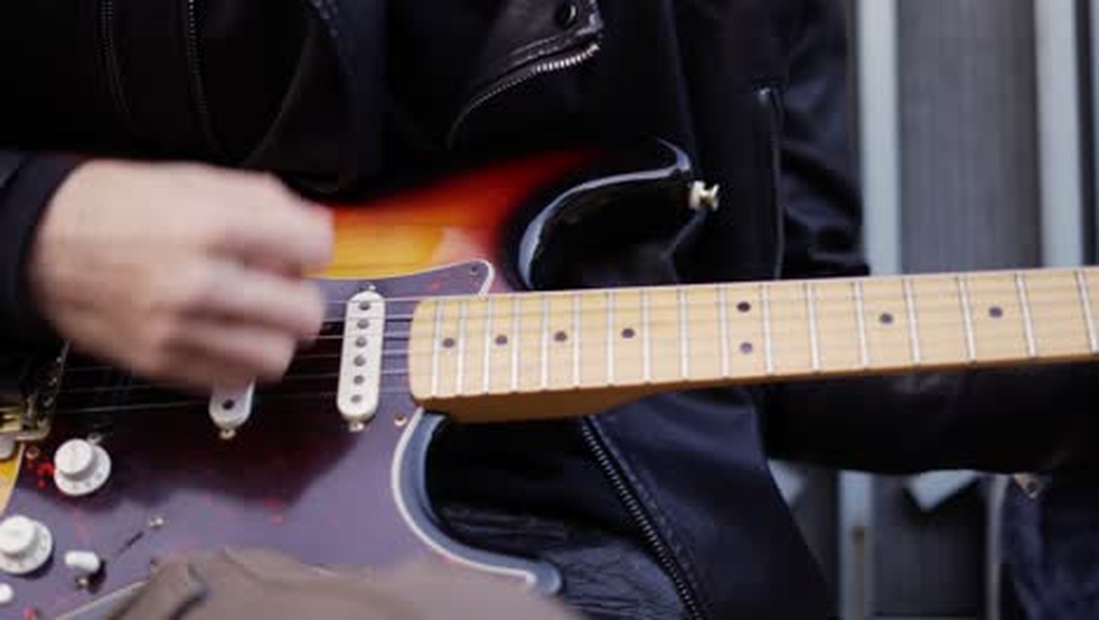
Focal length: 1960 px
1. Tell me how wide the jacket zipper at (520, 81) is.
8 mm.
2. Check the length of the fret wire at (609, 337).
54 mm.
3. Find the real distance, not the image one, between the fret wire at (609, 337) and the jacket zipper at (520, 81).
182 mm.
